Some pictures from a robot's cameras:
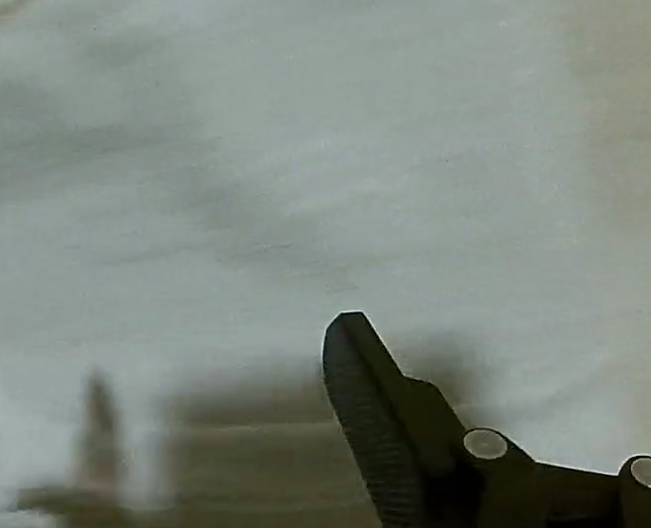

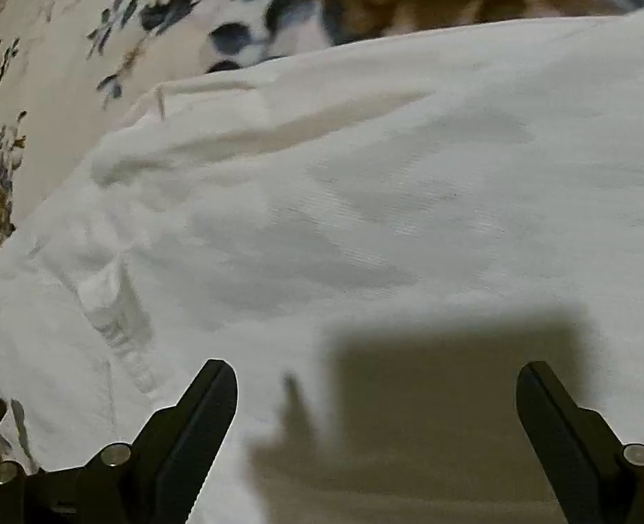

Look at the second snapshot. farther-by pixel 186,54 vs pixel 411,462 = 0.064 m
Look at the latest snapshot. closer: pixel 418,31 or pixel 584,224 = pixel 584,224
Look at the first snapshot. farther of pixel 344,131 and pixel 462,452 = pixel 344,131
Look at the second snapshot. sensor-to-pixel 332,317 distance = 0.183 m
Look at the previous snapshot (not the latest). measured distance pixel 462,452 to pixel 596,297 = 0.127 m
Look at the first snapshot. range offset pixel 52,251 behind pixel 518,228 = 0.036 m
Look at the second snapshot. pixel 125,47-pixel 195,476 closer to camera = pixel 195,476
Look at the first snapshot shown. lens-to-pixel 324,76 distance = 0.193 m
